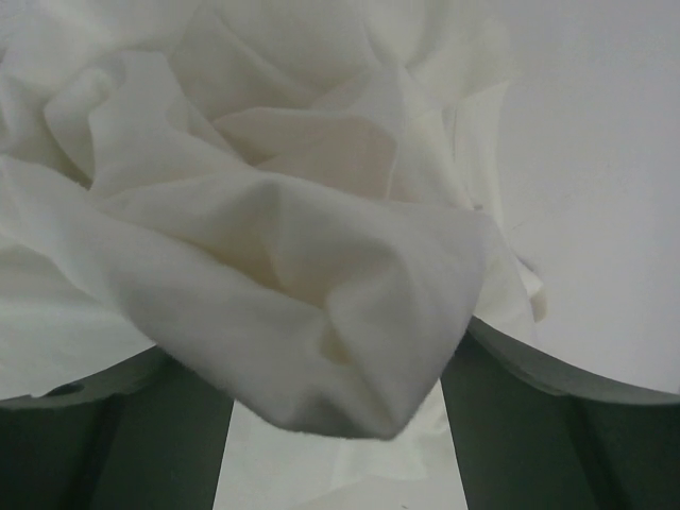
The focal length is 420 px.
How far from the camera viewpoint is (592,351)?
1.187 ft

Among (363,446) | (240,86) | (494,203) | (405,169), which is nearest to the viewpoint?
(240,86)

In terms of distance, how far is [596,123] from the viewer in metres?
0.238

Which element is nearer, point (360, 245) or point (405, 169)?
point (360, 245)

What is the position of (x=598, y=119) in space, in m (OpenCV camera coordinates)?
(0.149, -0.082, 0.237)

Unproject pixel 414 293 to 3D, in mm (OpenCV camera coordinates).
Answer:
(18, 8, 103)

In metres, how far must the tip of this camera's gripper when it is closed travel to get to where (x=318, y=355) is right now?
0.055

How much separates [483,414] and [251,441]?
0.620 ft

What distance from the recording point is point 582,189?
260mm

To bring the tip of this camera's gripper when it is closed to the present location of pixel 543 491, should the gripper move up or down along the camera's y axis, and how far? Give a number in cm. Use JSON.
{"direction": "down", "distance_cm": 2.3}

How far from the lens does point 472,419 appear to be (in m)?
0.106

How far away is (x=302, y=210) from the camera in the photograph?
114mm

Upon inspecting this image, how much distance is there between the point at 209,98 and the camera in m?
0.152

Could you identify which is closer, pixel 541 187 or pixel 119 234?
pixel 119 234

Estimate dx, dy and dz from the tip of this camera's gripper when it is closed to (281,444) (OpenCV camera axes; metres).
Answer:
(-0.036, 0.098, 0.110)

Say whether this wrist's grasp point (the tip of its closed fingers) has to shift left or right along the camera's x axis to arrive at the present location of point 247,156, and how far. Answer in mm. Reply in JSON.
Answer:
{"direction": "left", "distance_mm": 35}

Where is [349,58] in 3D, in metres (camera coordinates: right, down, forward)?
(0.003, -0.080, 0.164)

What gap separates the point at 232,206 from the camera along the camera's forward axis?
4.53 inches

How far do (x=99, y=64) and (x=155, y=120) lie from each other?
2.7 centimetres

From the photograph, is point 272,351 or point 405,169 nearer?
point 272,351

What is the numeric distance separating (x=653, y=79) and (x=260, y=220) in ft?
0.836

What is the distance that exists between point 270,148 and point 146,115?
4.6 cm

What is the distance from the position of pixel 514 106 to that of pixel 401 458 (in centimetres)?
24.9

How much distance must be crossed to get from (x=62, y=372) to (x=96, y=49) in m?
0.139

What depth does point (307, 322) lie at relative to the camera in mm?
100

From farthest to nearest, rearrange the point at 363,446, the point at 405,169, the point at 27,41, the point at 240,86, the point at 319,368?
the point at 363,446
the point at 405,169
the point at 240,86
the point at 27,41
the point at 319,368

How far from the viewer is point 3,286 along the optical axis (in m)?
0.160
